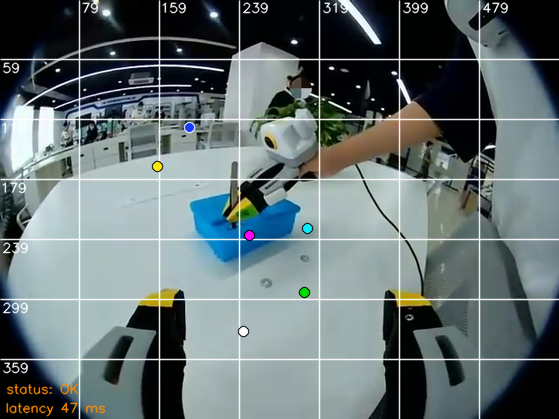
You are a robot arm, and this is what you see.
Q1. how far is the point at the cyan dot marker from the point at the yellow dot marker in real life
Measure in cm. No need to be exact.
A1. 68 cm

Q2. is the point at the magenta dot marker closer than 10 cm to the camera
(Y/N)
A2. N

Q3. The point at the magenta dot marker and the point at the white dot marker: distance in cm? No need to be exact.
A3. 14 cm

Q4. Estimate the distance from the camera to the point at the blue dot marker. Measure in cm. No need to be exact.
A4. 280 cm

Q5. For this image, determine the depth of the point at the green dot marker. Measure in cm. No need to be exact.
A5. 23 cm

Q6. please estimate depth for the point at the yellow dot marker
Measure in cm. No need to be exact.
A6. 64 cm

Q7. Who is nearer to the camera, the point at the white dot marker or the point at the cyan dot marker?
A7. The point at the white dot marker

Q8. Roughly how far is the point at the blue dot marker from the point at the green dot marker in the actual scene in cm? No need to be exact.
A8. 350 cm

